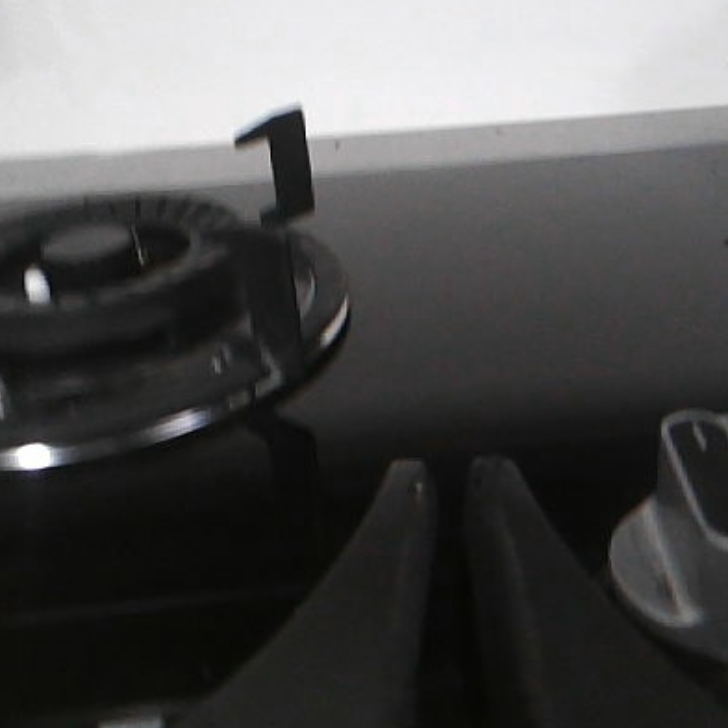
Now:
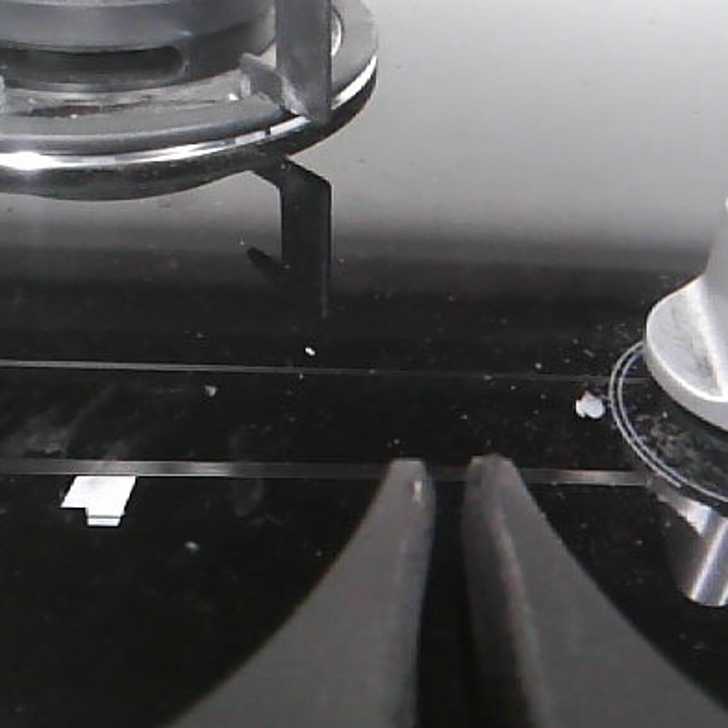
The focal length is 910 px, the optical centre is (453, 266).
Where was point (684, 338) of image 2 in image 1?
[644, 560]
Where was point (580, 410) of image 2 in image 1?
hidden
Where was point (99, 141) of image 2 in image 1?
[96, 429]
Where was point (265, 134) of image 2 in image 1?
[250, 394]
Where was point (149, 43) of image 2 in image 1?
[136, 332]
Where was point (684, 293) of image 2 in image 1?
[639, 512]
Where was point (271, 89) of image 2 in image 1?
[251, 355]
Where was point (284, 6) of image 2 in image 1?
[253, 288]
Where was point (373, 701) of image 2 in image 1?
on the gripper
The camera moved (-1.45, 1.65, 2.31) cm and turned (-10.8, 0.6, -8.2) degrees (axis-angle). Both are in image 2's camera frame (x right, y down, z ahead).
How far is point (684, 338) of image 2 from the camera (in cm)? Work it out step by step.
Same point in image 1: (644, 560)
Lens distortion: small
Without the rotation = (644, 560) rotated by (10.8, -0.6, 8.2) degrees = (596, 402)
Shift in x = 596 − 684 = -88 px
Pixels from centre = 596 − 453 = 143 px
Depth = (focal length × move right − pixels from centre × move ahead) ÷ shift = (910 × (-1.45) − 143 × 2.31) ÷ (-88) = (-1319.5 − 330.33) ÷ (-88) = -1649.83 ÷ (-88) = 18.7 cm
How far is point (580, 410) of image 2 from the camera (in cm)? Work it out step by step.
Same point in image 1: hidden, so can't triangulate
Estimated depth ≈ 19.2 cm
